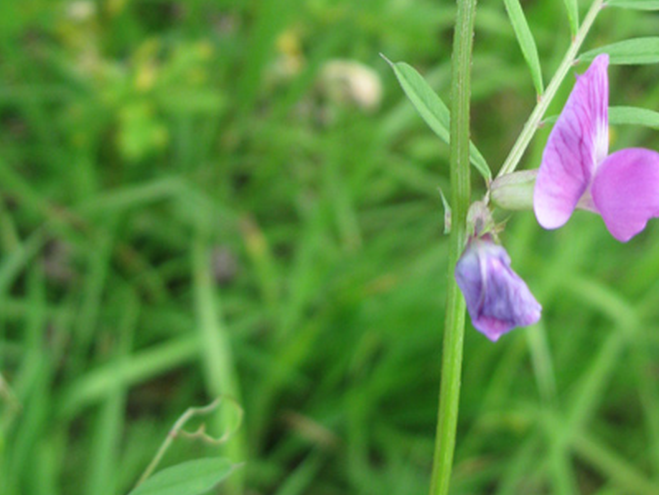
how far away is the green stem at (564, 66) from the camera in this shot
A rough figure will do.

About 169 millimeters.

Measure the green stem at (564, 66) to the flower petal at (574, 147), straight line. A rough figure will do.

About 19 millimeters.

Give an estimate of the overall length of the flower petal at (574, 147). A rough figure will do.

About 19 millimeters.

